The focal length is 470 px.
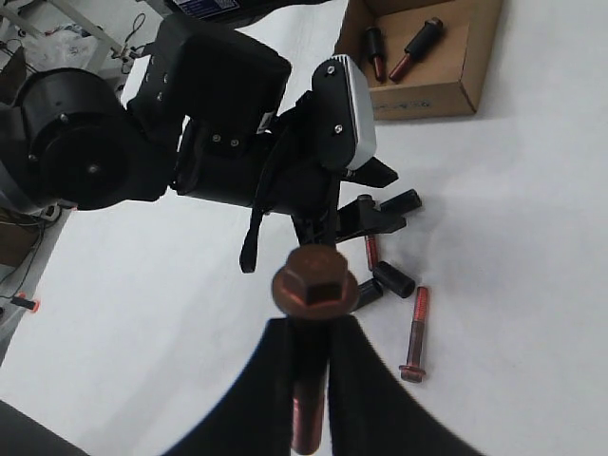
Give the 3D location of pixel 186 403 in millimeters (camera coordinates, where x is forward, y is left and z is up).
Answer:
(481, 126, -200)

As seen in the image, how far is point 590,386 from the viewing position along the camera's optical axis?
0.305 m

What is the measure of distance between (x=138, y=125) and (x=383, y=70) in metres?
0.319

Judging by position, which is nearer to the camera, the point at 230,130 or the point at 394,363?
the point at 230,130

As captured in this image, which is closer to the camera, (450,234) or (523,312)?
(523,312)

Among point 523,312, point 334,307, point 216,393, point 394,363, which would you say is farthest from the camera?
point 216,393

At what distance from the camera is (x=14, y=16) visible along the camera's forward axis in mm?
2698

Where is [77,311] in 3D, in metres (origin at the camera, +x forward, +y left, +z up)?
(0.653, 0.322, -0.143)

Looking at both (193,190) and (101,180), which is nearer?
(101,180)

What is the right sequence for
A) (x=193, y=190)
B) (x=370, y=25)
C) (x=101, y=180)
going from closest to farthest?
1. (x=101, y=180)
2. (x=193, y=190)
3. (x=370, y=25)

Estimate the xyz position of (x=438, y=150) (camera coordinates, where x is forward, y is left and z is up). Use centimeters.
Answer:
(43.9, -12.0, 5.3)

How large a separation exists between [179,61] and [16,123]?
0.297ft

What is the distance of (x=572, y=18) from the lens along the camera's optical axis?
41.8 cm

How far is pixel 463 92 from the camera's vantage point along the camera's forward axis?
0.401 m

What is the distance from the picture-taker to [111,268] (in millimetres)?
650

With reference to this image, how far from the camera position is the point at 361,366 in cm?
9.0

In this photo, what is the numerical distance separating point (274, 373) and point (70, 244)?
0.745 meters

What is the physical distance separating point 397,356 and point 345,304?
0.306 meters

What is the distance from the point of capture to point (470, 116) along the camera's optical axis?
0.435m

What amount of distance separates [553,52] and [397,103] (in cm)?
13.9

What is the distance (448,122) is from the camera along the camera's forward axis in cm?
44.5

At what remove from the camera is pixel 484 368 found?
34.3 cm

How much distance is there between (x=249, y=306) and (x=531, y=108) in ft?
1.069
